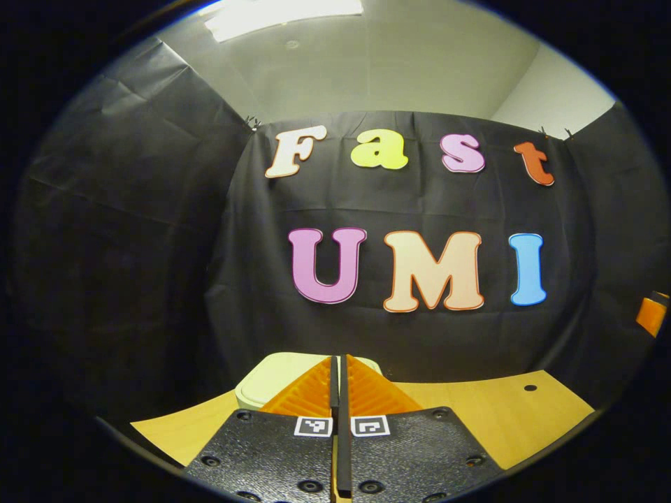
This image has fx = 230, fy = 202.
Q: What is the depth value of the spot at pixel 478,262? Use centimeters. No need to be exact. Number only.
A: 64
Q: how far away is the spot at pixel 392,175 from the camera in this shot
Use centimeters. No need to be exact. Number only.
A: 77
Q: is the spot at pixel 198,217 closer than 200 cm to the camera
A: Yes.
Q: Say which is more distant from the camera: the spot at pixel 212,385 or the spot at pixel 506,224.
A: spot at pixel 212,385
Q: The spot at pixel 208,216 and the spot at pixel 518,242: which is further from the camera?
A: spot at pixel 208,216
